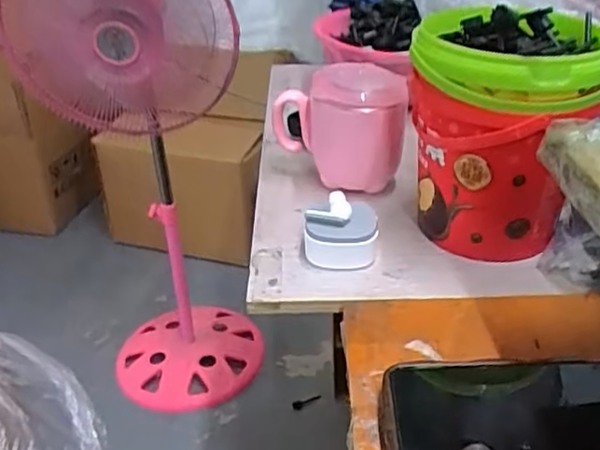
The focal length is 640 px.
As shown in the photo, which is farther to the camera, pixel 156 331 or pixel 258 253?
pixel 156 331

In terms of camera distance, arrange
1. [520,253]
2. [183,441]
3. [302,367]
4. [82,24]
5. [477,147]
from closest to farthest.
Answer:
[477,147]
[520,253]
[82,24]
[183,441]
[302,367]

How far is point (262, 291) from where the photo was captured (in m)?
0.44

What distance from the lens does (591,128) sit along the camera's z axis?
322 millimetres

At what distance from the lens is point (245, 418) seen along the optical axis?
127.3 cm

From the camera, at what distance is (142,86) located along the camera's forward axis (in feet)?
3.36

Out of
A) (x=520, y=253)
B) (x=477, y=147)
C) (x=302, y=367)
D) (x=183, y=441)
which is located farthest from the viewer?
(x=302, y=367)

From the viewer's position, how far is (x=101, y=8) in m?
0.94

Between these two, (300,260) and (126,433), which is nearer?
(300,260)

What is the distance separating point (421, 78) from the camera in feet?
1.41

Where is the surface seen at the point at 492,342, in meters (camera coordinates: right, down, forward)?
(0.119, 0.072, 0.388)

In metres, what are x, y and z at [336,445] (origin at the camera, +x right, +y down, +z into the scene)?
(0.068, 0.407, 1.181)

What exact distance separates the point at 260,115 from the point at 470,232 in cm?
117.5

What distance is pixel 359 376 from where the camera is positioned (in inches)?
14.28

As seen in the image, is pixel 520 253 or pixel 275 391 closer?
pixel 520 253

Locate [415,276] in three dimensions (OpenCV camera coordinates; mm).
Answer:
(82, 37, 451)

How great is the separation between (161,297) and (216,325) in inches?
7.45

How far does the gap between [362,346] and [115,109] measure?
30.82 inches

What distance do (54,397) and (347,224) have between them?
1.763ft

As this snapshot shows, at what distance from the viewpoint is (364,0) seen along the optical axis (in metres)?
0.86

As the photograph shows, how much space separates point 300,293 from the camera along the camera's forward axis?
0.44 m

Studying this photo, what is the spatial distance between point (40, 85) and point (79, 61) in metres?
0.08

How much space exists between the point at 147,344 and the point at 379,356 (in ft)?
3.59
